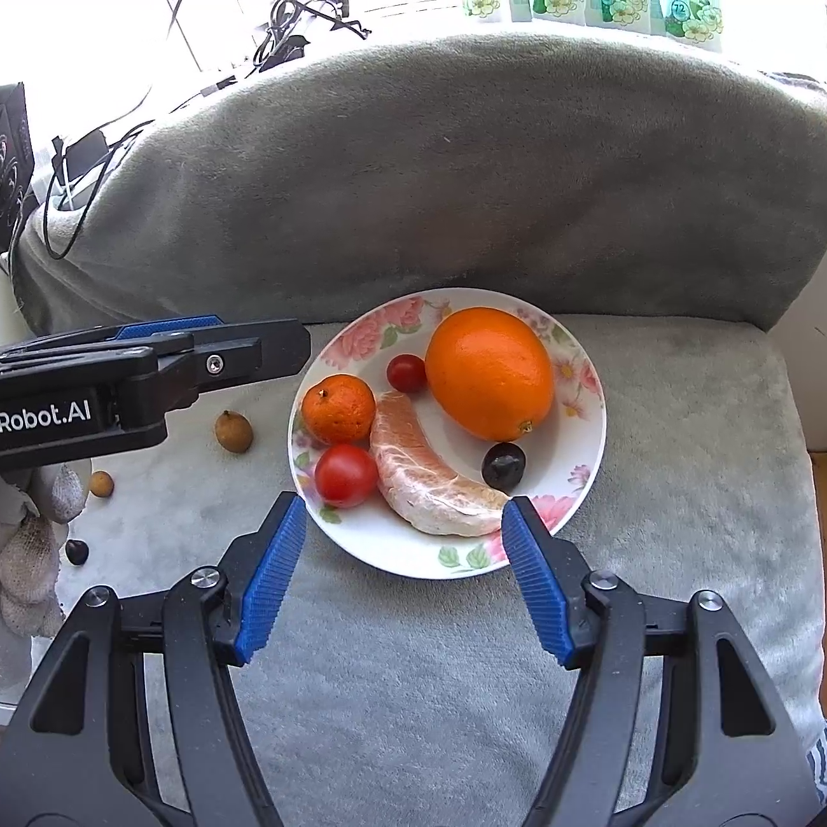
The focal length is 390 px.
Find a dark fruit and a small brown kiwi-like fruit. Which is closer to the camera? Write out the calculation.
Dark fruit: pixel (506, 460), depth ≈ 19.2 cm
Small brown kiwi-like fruit: pixel (233, 432), depth ≈ 25.0 cm
Depths: 19.2 < 25.0
Answer: dark fruit
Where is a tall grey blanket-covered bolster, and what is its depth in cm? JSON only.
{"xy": [580, 170], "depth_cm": 16.3}
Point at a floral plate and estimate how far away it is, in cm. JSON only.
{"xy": [562, 449], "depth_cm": 19.4}
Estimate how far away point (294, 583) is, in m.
0.21
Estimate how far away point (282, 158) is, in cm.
17.9
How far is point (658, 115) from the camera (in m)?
0.12
